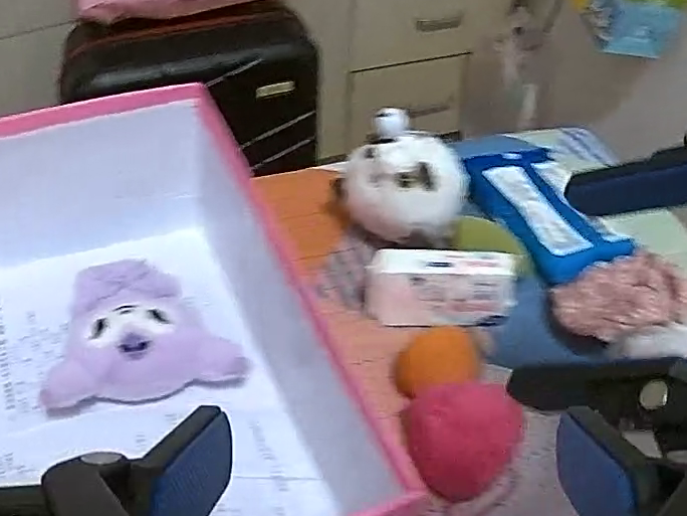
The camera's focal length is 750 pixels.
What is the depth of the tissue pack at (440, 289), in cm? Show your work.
Physical size: about 8.8 cm
Endpoints: (363, 287), (514, 291)
Size in the image = sqrt((514 - 363)^2 + (291 - 287)^2) = 151 px
Depth = focal length * physical size / size in the image = 750 * 8.8 / 151 = 43.7 cm
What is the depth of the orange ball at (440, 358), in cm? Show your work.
Physical size: about 4.8 cm
Endpoints: (392, 372), (478, 347)
Size in the image = sqrt((478 - 392)^2 + (372 - 347)^2) = 90 px
Depth = focal length * physical size / size in the image = 750 * 4.8 / 90 = 40.0 cm
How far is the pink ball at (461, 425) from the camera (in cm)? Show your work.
Physical size: about 5.6 cm
Endpoints: (440, 385), (493, 485)
Size in the image = sqrt((493 - 440)^2 + (485 - 385)^2) = 113 px
Depth = focal length * physical size / size in the image = 750 * 5.6 / 113 = 37.2 cm
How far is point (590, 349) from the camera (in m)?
0.444
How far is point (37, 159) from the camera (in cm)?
40.2
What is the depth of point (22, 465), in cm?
34.1
